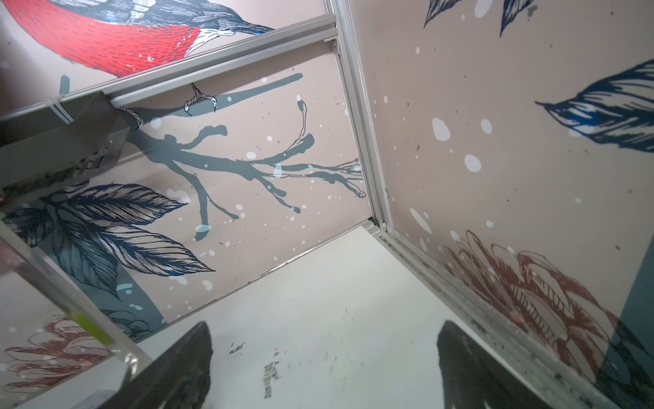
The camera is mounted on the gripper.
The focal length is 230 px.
<question>Give the range difference of pixel column 365, row 49 relative to pixel column 401, row 42.</question>
<answer>about 3.5 in</answer>
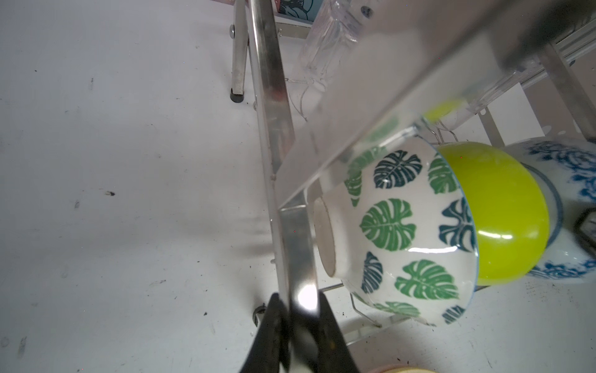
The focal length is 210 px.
<question>Give the range difference of pixel column 268, row 59 relative to pixel column 279, row 326.</question>
<answer>about 1.2 in</answer>
